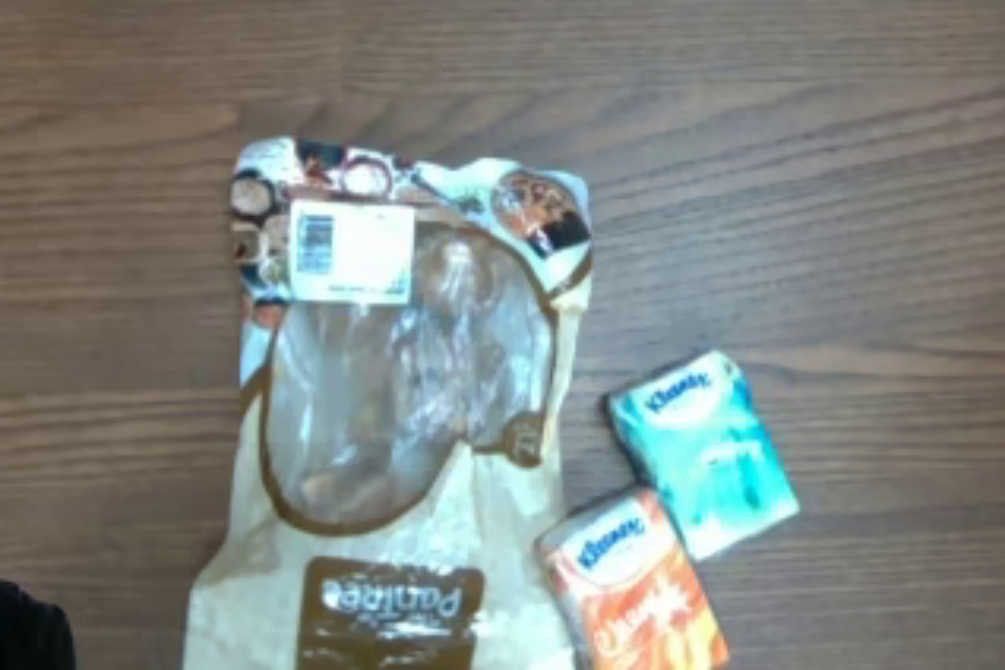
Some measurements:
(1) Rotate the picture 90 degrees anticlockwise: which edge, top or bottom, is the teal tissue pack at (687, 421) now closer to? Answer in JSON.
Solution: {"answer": "top"}
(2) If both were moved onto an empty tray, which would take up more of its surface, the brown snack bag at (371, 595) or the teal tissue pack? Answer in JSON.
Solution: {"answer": "the brown snack bag"}
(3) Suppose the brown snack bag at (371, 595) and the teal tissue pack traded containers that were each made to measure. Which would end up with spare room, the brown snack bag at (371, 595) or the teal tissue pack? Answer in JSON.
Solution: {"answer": "the teal tissue pack"}
